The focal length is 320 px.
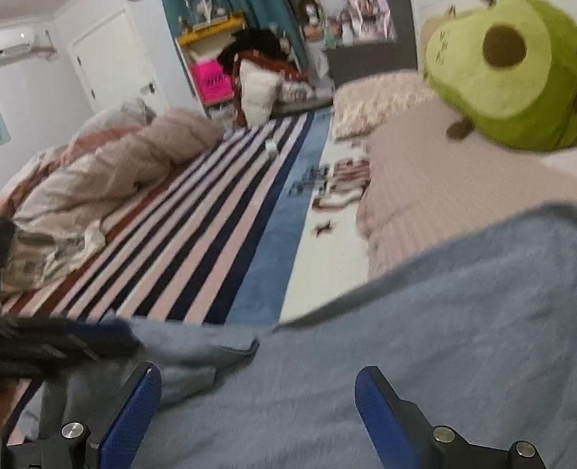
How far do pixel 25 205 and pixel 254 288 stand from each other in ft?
2.660

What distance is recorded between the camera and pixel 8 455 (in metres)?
0.042

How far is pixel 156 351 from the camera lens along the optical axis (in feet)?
0.946

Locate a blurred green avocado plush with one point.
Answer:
(513, 66)

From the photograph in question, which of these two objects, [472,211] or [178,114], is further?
[178,114]

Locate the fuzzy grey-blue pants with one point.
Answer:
(390, 373)

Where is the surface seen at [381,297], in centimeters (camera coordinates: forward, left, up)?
(23.3, -7.3, -4.7)

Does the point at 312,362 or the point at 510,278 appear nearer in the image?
the point at 510,278

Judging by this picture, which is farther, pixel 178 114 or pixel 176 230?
pixel 178 114

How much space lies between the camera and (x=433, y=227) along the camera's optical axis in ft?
0.889

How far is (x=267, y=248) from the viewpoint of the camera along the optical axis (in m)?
0.468

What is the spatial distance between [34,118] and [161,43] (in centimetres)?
145.4

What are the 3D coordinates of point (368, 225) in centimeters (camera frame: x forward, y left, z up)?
(40.1, -10.4, 1.4)

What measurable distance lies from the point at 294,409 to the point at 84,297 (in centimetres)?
47.0

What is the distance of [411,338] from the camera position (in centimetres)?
18.9

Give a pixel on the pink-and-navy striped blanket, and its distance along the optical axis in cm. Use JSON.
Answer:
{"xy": [212, 230], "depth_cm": 57.4}

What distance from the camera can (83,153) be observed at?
839mm

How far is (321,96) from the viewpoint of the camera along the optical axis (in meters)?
1.864

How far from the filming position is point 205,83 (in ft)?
8.367

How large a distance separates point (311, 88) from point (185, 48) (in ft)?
4.775

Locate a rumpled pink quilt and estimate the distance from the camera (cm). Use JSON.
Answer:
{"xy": [99, 179], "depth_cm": 80.9}
